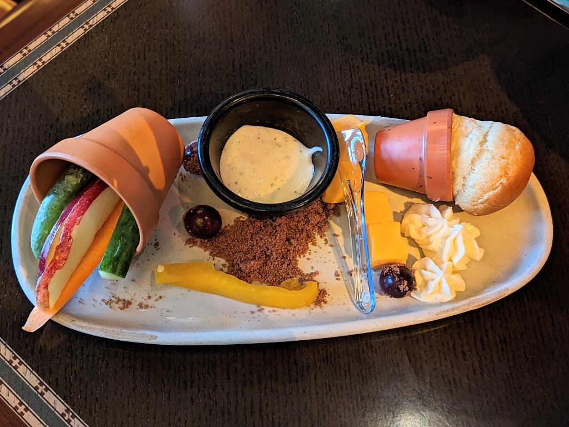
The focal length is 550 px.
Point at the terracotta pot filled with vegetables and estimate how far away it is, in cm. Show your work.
Pixel: (99, 204)
Edges: (24, 328), (153, 113)
Apparent size = √((153 - 24)² + (328 - 113)²) = 251 px
Physical size ≈ 14.1 cm
Depth = focal length · physical size / apparent size = 550 · 14.1 / 251 = 30.9 cm
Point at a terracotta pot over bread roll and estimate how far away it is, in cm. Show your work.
Pixel: (470, 162)
Edges: (375, 148), (530, 170)
Apparent size = √((530 - 375)² + (170 - 148)²) = 157 px
Physical size ≈ 9.5 cm
Depth = focal length · physical size / apparent size = 550 · 9.5 / 157 = 33.3 cm
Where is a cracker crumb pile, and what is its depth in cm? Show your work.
Pixel: (270, 243)
Edges: (186, 243), (338, 214)
Apparent size = √((338 - 186)² + (243 - 214)²) = 155 px
Physical size ≈ 9.6 cm
Depth = focal length · physical size / apparent size = 550 · 9.6 / 155 = 34.1 cm
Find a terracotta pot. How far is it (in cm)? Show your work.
Pixel: (120, 163)
Edges: (34, 160), (181, 164)
Apparent size = √((181 - 34)² + (164 - 160)²) = 147 px
Physical size ≈ 8.2 cm
Depth = focal length · physical size / apparent size = 550 · 8.2 / 147 = 30.7 cm
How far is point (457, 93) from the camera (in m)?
0.41
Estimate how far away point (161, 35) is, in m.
0.41
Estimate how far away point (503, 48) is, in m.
0.42
